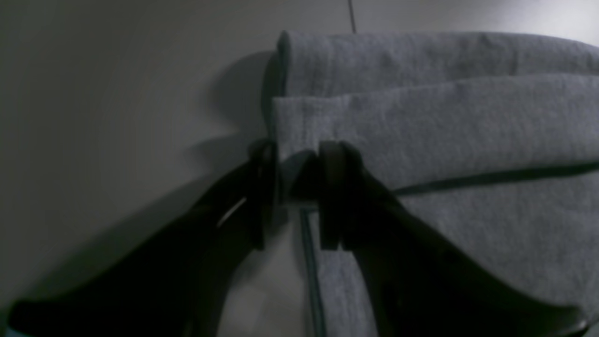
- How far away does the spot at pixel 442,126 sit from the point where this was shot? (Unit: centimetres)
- That's 12.8 cm.
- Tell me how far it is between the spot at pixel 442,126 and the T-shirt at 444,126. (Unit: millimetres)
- Just about 1 mm.
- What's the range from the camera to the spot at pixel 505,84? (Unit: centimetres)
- Its depth is about 13.6 cm.
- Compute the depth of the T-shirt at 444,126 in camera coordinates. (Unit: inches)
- Looks like 5.0 in.
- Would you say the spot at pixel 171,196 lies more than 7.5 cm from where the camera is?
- yep
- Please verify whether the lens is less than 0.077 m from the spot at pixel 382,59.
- nope
